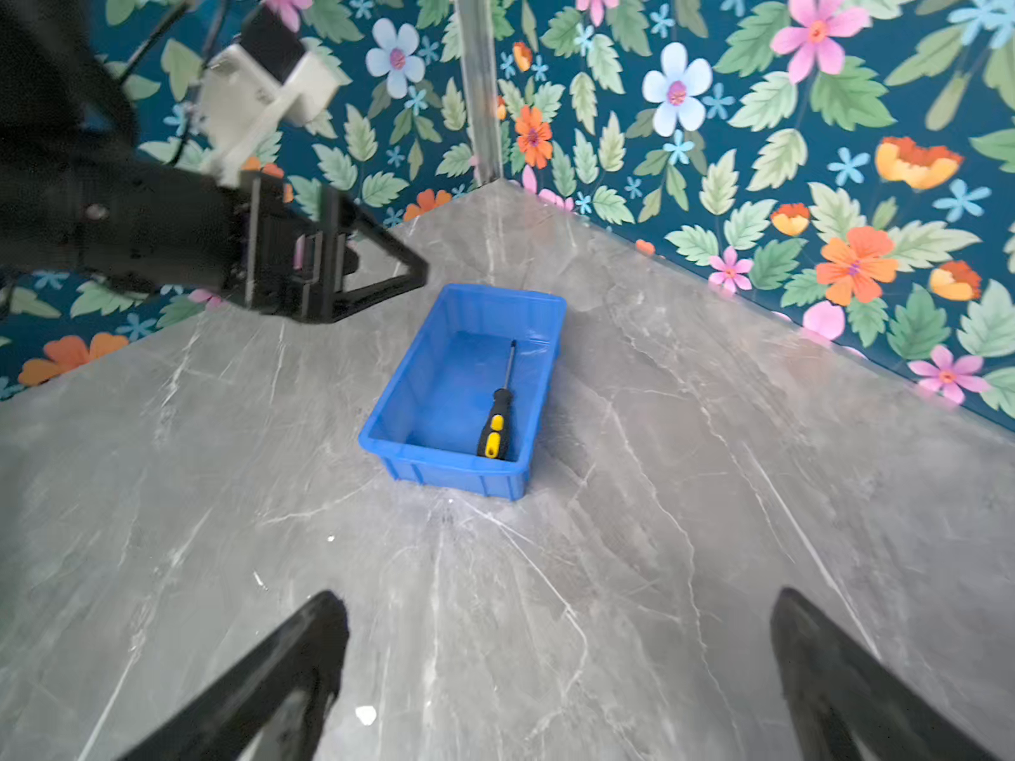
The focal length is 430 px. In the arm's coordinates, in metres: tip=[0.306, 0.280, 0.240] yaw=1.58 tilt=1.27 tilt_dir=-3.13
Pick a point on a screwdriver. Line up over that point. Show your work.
Screwdriver: at (497, 429)
Where the gripper would land: (549, 753)
Gap right in the picture ~ -0.044 m
Gap up in the picture ~ 0.203 m
Picture right, in the arm's axes = (cos(yaw), sin(yaw)) = (cos(1.58), sin(1.58)) = (-0.009, 1.000)
Picture up, in the arm's axes = (-sin(yaw), cos(yaw)) = (-1.000, -0.009)
Move = gap right * picture right + gap up * picture up = -0.044 * (-0.009, 1.000) + 0.203 * (-1.000, -0.009) = (-0.203, -0.046) m
New position = tip + move = (0.306, 0.280) + (-0.203, -0.046) = (0.103, 0.234) m
Length of the move = sqrt((-0.203)**2 + (-0.046)**2) = 0.208 m
Lined up to begin with (within 0.02 m)? 0.208 >= 0.02, so no
